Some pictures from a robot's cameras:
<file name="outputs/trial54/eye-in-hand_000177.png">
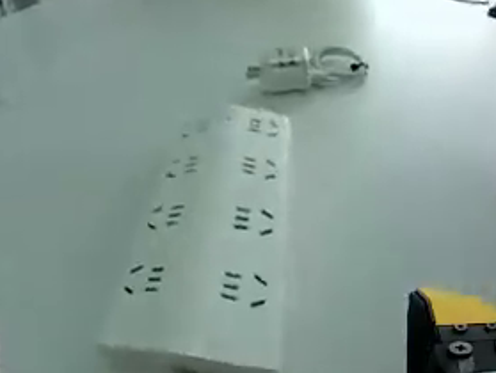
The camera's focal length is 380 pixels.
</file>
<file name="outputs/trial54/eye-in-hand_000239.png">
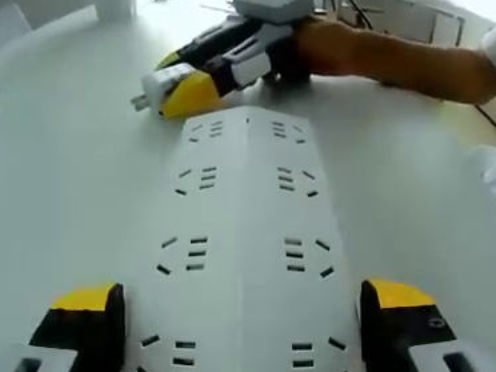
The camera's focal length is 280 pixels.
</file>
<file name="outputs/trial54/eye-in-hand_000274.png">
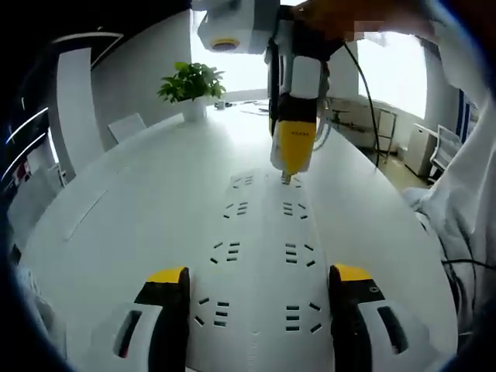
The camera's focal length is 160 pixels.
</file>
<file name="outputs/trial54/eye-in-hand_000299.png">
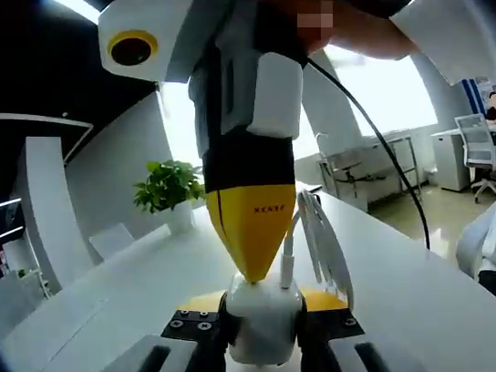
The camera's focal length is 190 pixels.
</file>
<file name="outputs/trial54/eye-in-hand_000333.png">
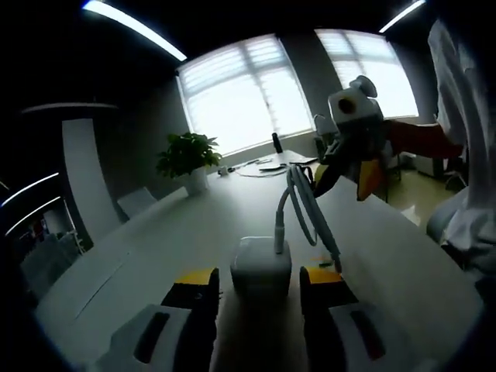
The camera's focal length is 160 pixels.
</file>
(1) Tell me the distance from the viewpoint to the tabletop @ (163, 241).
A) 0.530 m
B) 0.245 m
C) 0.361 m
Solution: C
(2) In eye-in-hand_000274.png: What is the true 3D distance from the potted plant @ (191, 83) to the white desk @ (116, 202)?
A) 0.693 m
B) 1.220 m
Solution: A
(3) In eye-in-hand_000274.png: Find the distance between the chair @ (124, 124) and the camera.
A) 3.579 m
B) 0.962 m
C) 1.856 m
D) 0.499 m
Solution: B
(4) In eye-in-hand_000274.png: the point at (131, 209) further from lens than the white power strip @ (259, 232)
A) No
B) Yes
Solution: B
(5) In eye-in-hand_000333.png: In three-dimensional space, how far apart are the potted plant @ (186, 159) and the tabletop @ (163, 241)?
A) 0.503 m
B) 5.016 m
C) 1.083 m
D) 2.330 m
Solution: A
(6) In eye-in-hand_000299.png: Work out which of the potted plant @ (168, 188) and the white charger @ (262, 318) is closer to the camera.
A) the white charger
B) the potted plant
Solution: A
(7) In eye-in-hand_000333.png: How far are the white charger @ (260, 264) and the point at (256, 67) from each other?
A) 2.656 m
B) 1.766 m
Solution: A
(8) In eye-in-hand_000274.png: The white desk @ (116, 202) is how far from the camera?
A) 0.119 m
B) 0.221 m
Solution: B
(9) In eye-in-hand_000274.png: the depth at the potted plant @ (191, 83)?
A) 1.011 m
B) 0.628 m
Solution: B
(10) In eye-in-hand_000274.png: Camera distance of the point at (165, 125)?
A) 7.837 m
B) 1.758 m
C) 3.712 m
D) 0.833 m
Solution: D
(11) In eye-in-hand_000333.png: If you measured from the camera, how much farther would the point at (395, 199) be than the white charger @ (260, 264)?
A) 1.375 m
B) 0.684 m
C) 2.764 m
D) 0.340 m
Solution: A
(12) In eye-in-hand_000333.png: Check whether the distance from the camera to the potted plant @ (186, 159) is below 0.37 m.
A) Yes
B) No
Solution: B
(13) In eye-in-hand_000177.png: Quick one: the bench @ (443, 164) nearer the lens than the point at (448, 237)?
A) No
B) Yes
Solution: A
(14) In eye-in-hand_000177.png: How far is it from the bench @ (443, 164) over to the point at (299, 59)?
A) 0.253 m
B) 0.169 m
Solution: B
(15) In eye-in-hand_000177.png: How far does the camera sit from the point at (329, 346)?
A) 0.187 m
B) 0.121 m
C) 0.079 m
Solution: A
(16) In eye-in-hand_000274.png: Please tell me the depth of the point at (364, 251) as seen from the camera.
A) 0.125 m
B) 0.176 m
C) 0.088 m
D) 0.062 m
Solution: A
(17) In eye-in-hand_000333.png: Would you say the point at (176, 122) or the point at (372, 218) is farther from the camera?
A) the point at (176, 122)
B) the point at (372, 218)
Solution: A
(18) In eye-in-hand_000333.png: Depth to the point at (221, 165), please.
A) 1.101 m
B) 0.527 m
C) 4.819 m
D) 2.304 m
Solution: D
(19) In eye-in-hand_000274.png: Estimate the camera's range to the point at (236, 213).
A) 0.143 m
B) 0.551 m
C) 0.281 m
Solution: A
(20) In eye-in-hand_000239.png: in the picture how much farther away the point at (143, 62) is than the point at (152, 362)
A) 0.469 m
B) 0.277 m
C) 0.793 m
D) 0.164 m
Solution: B
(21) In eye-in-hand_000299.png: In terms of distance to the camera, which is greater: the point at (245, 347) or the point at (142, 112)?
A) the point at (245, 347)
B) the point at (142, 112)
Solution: B
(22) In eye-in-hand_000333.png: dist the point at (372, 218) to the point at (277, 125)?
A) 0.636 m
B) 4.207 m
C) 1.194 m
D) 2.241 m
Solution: D
